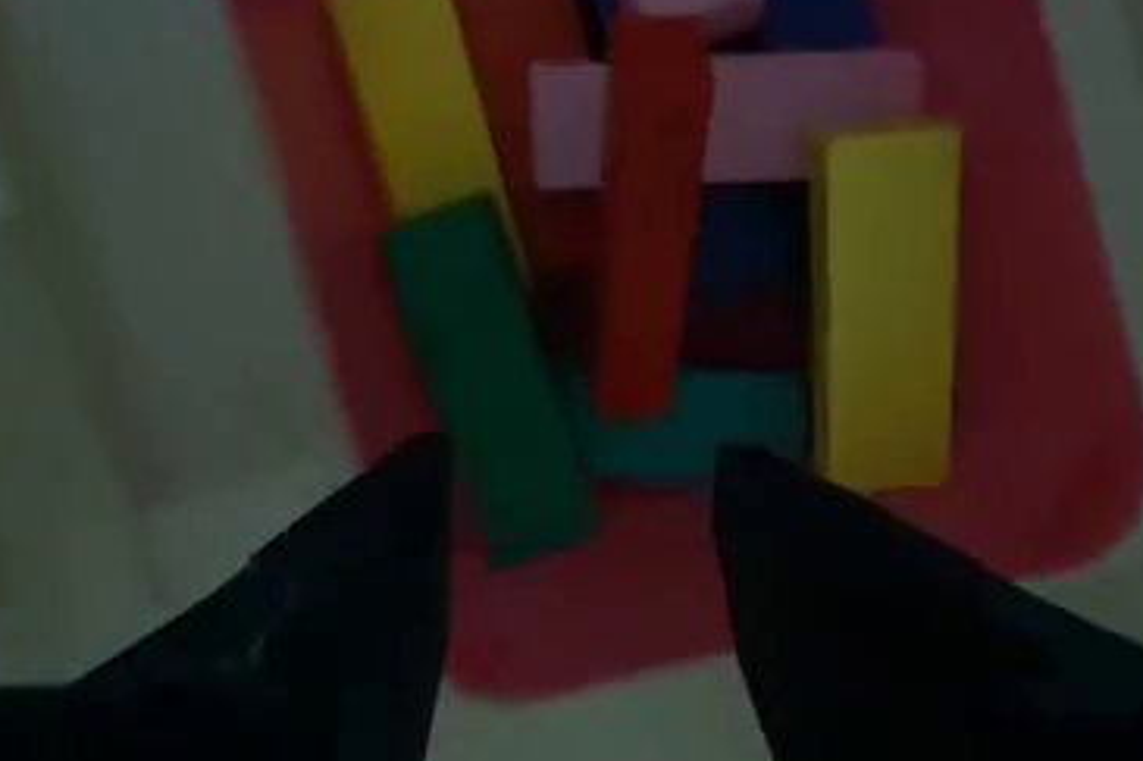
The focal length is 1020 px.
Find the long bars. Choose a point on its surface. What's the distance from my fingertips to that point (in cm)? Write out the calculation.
Where the fingertips would meet: pixel (597, 474), depth ≈ 10.9 cm
Long bars: pixel (652, 201), depth ≈ 17.5 cm
Forward = object depth − fingertip depth = 17.5 − 10.9 = 6.6 cm
Right of the fingertips ≈ 1.6 cm
Down from the fingertips ≈ -3.5 cm
Straight-line distance = √(forward² + right² + down²) = √(6.6² + 1.6² + (-3.5)²) = 7.6 cm
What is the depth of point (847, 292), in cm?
18.8
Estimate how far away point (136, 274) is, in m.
0.238
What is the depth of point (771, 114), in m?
0.192
